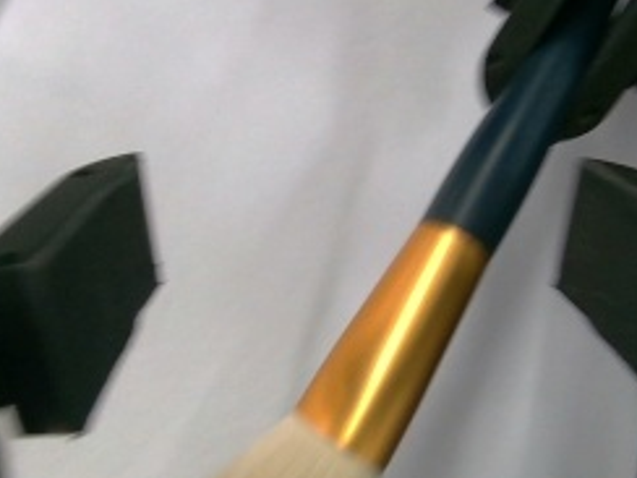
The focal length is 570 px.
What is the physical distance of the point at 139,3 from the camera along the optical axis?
224 mm

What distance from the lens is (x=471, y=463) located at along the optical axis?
170 millimetres

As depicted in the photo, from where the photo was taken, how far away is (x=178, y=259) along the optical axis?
191 millimetres

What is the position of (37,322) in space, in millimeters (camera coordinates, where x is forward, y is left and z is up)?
(72, 35, -11)

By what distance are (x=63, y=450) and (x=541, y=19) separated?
0.177m

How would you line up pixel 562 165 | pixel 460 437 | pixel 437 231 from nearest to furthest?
pixel 437 231
pixel 460 437
pixel 562 165

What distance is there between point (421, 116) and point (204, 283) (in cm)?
9.7

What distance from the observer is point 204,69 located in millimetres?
214

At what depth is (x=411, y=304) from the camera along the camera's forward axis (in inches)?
4.28

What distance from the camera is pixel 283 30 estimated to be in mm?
218

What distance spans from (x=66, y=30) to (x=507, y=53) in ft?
0.564

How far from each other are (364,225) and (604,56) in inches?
3.58

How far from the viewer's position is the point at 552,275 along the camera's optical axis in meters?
0.187

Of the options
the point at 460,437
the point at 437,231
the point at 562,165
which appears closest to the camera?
the point at 437,231

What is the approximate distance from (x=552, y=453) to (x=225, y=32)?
18.6 centimetres

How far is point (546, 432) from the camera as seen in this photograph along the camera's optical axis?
0.563ft

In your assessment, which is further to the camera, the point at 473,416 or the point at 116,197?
the point at 473,416

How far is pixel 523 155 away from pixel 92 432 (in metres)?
0.148

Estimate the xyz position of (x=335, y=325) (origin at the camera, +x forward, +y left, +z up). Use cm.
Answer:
(18.3, -0.6, -2.8)

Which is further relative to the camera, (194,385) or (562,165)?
(562,165)

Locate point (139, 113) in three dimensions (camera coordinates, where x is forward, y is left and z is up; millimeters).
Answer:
(209, 65, 46)

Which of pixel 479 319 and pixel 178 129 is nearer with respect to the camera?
pixel 479 319

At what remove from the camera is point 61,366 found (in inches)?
2.95
